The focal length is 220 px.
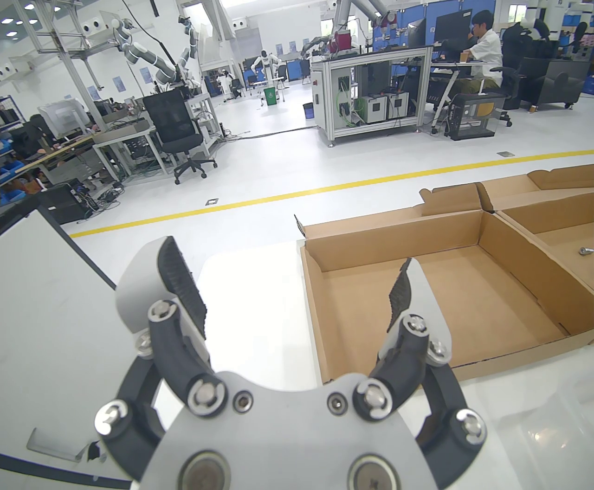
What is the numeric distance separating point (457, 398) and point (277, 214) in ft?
6.396

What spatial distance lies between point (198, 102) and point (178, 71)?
1.807 ft

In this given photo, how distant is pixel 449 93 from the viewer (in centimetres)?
262.4

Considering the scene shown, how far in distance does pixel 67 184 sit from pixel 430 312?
12.421 feet

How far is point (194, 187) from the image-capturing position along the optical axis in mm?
2812

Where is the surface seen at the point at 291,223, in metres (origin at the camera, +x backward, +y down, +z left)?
(-1.853, -0.206, -0.017)

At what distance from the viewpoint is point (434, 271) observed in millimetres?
363

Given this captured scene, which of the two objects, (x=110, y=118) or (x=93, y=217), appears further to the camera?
(x=110, y=118)

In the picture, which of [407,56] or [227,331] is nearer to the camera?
[227,331]

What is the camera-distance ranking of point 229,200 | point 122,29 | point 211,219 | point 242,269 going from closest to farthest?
1. point 242,269
2. point 211,219
3. point 229,200
4. point 122,29

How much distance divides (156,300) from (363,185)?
221.9 cm

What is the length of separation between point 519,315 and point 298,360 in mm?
309

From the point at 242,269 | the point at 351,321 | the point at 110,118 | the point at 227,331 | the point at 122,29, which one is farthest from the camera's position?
the point at 110,118

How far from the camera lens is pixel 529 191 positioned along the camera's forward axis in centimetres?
53.1

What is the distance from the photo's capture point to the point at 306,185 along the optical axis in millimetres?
2294

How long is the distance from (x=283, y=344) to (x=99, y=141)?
4320mm

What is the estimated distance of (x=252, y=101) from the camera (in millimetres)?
5651

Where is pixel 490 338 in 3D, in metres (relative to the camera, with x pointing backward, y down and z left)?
(-0.264, 0.115, -0.254)

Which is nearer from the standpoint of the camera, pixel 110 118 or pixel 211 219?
pixel 211 219

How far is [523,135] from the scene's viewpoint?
233.8 cm

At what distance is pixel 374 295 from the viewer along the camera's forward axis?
34.9cm

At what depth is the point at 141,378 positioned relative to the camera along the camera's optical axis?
0.242 ft

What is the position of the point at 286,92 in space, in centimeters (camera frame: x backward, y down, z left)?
(-567.4, -407.1, 7.1)
